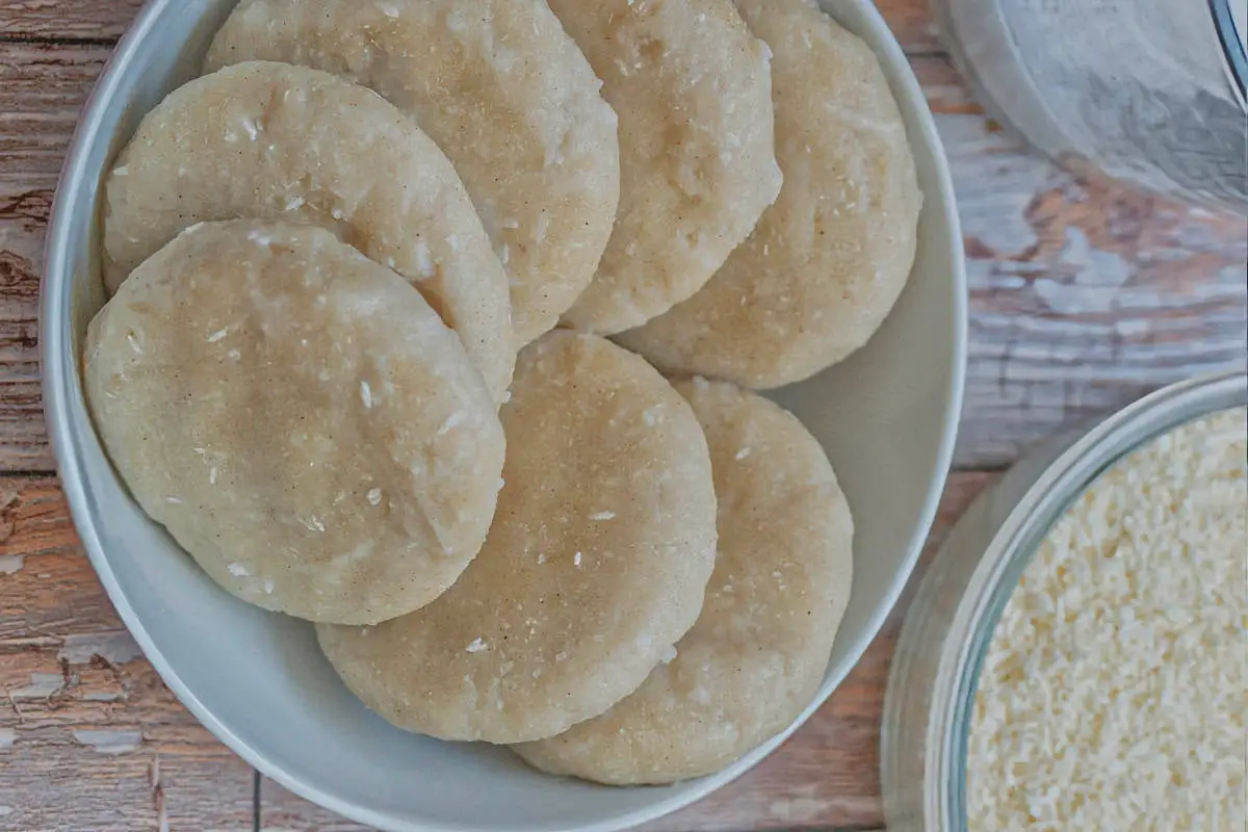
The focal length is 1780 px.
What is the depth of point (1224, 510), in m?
0.453
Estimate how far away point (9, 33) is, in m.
0.383
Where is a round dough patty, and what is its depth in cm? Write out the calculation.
Location: (294, 421)
Opposite edges: (133, 273), (463, 568)
Span in pixels = √((463 - 133)² + (568 - 273)²) = 443 px
True span ≈ 8.3 cm
Depth = focal length · true span / span in pixels = 1780 · 8.3 / 443 = 33.3 cm
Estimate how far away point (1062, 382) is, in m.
0.454
